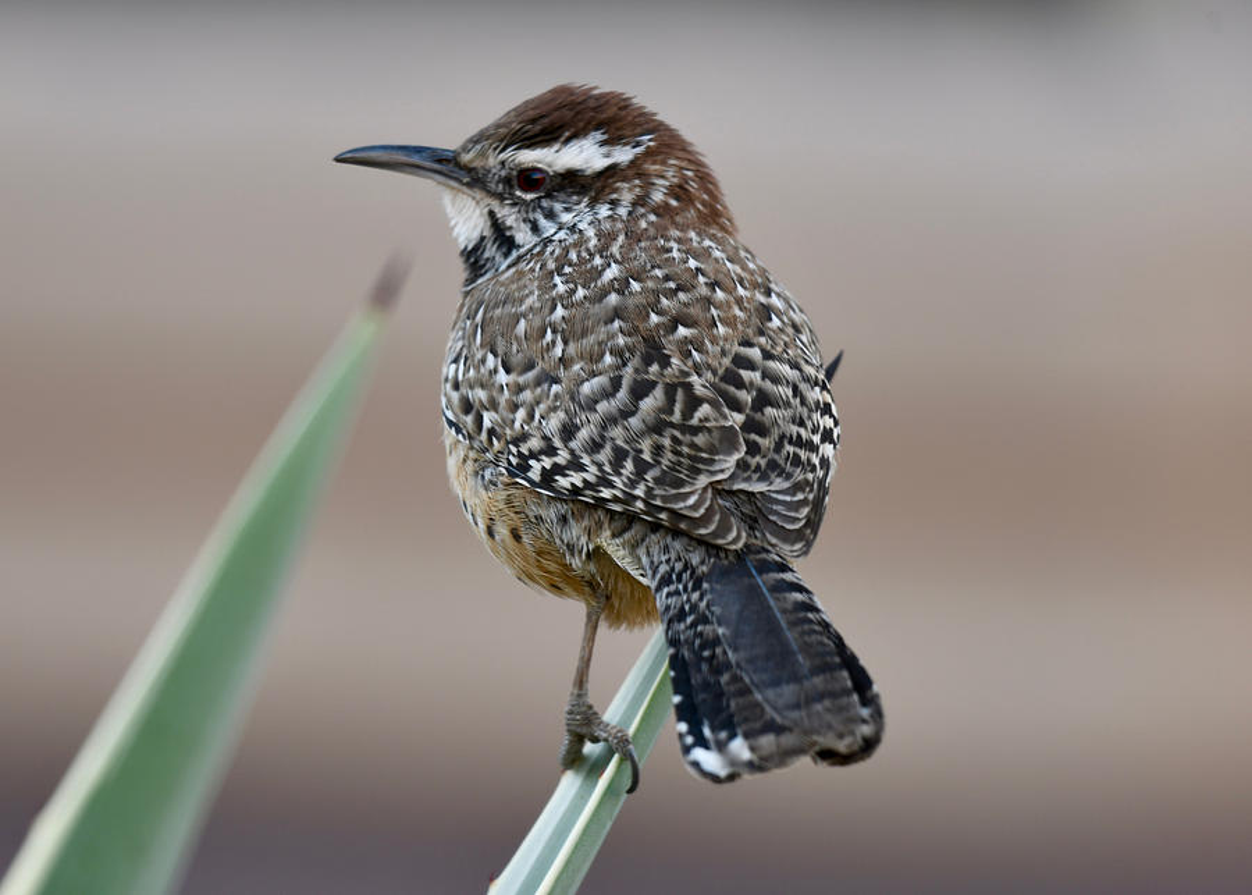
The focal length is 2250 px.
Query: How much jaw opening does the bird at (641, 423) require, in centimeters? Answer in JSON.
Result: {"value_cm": 5.8}
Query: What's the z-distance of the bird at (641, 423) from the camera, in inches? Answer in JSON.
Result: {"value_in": 12.4}
